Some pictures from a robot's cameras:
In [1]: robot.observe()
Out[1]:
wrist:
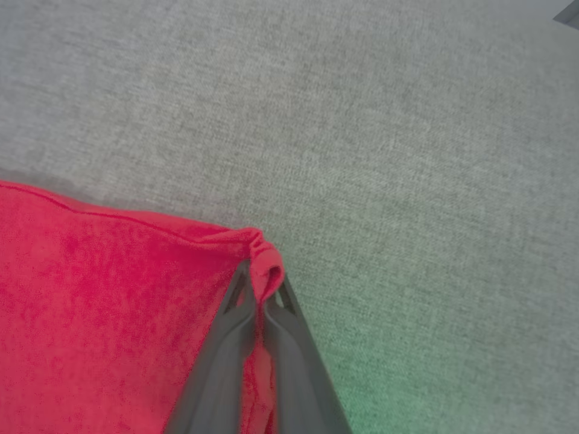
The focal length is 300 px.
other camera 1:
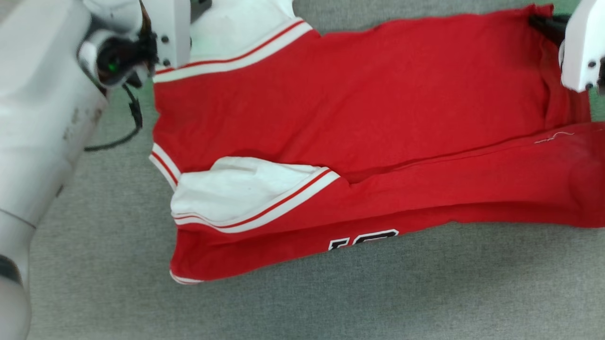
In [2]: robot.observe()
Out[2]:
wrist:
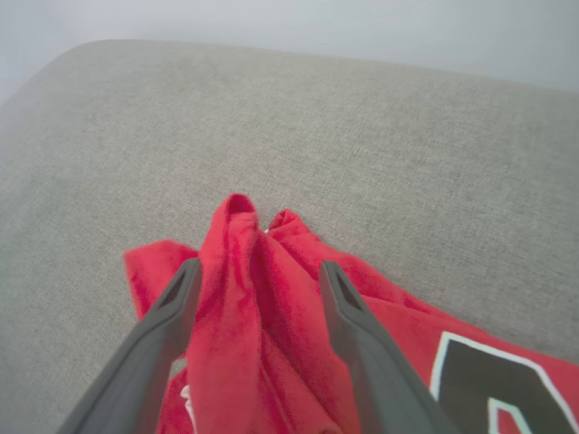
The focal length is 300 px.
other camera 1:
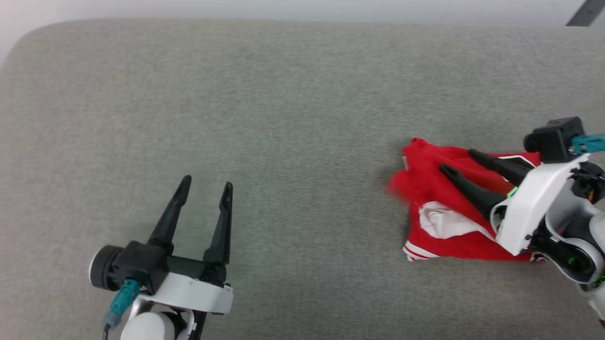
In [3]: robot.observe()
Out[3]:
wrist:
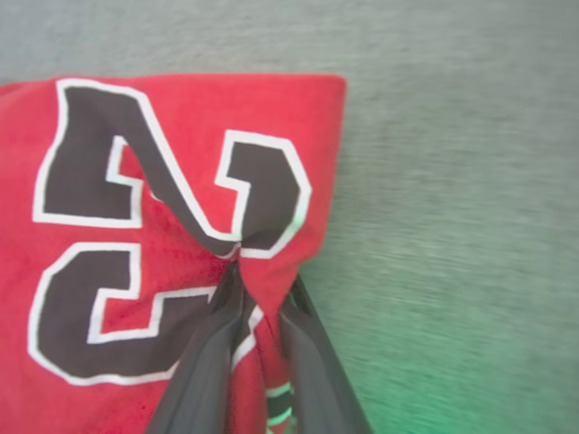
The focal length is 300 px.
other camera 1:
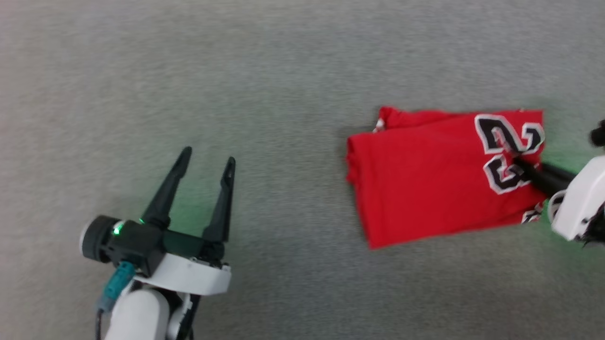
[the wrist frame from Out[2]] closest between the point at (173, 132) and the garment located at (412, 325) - The garment located at (412, 325)
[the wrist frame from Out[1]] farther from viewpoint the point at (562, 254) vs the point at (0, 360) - The point at (562, 254)
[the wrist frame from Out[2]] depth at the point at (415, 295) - 0.172 m
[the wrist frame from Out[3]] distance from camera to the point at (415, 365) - 0.092 m
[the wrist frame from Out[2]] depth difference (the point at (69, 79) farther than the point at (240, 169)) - 0.168 m
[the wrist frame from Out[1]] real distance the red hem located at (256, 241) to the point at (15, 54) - 0.132 m
